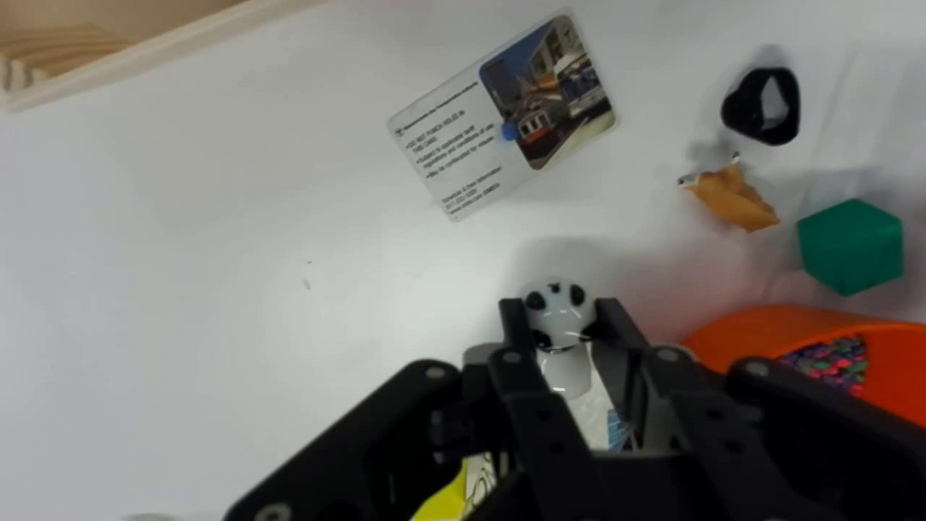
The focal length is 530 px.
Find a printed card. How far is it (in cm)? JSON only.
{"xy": [506, 116], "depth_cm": 22.1}
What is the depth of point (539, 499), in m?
0.07
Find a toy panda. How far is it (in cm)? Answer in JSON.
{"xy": [560, 319], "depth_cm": 15.9}
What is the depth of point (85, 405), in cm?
27.8
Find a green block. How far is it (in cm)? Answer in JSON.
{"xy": [852, 247], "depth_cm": 23.1}
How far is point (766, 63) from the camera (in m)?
0.22
